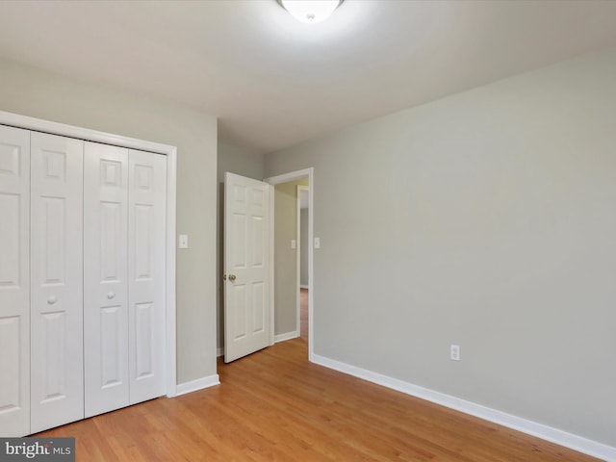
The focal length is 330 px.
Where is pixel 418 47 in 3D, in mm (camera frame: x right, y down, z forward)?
(669, -1112, 2025)

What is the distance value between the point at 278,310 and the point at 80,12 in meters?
3.57

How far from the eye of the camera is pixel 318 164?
12.1 feet

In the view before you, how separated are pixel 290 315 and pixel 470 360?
8.34 ft

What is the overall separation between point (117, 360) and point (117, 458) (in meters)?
0.76

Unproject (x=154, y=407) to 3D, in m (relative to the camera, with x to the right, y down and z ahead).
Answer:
(-1.19, 1.36, 2.58)

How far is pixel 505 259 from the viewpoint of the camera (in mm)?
2383

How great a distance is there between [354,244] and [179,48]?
2.19 meters

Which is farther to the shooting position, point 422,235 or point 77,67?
point 422,235

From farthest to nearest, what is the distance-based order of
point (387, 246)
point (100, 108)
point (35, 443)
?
point (387, 246), point (100, 108), point (35, 443)

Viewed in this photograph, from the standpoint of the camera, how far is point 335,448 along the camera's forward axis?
2.07 metres

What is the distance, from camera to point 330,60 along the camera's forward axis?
2.15 m

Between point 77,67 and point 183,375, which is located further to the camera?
point 183,375

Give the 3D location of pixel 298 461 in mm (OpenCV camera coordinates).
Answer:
(-53, 1334, 1932)

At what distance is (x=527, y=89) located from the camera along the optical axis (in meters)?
2.31

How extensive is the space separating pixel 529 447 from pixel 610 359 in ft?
2.37

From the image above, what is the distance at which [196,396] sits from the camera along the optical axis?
279 cm

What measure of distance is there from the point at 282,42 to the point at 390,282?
211 cm

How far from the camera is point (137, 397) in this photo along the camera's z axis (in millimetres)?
2623

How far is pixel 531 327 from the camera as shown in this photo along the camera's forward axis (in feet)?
7.43

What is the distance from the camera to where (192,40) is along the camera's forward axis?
1.95m

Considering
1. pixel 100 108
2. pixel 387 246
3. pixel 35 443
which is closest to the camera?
pixel 35 443
